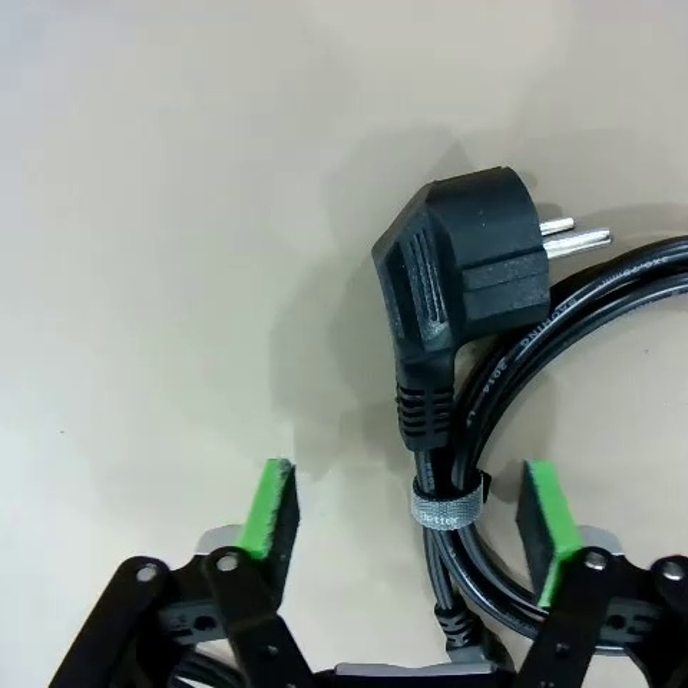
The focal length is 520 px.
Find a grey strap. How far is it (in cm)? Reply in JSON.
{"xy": [442, 506], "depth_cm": 13.6}
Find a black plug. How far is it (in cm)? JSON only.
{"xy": [467, 281], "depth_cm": 10.3}
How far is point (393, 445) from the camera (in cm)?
15.3
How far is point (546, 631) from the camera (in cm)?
7.6
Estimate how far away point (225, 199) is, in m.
0.14
